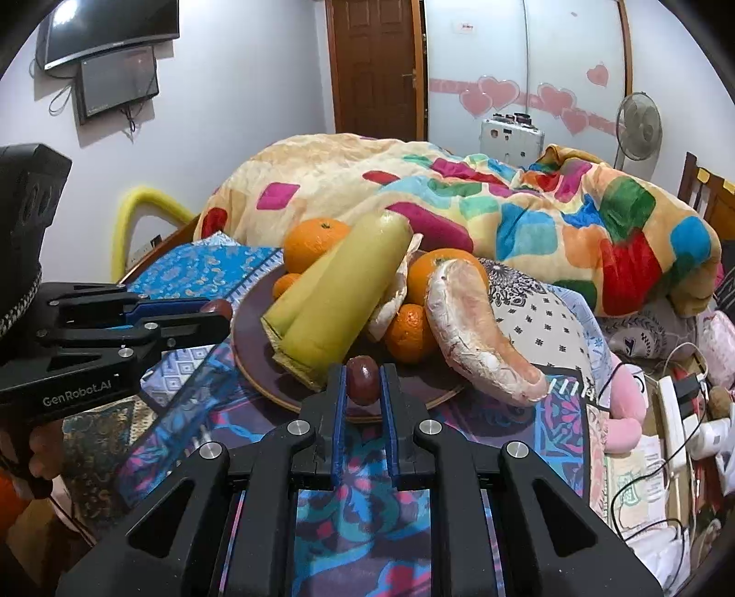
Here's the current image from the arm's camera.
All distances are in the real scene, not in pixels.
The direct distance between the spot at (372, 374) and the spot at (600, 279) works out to 46 centimetres.
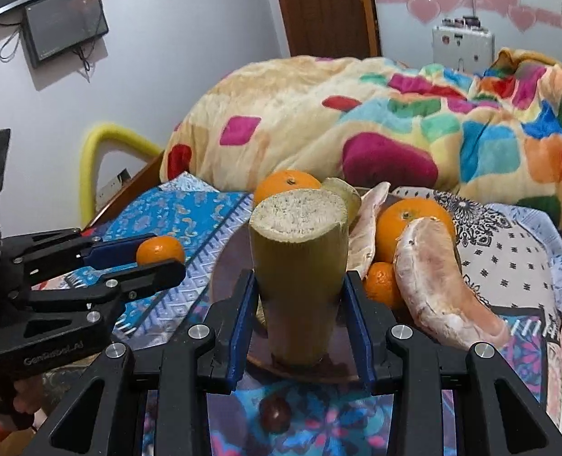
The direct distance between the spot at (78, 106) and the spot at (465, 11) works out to 225 centimetres.
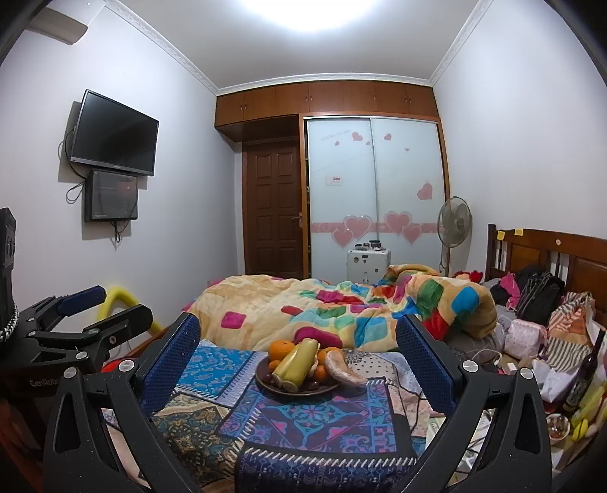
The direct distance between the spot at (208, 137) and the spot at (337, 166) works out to 146 centimetres.
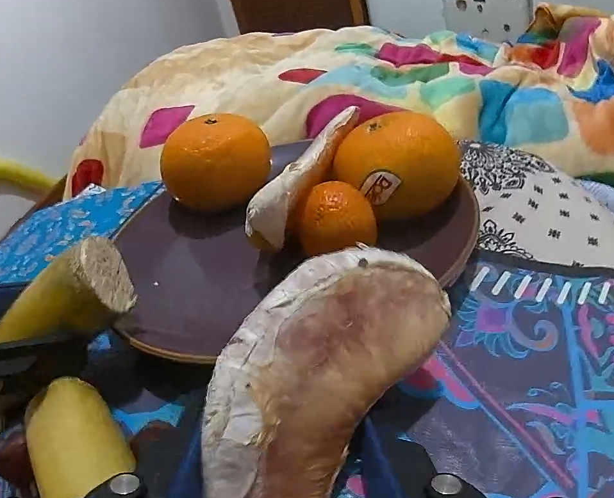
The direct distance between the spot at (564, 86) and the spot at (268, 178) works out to 50 centimetres.
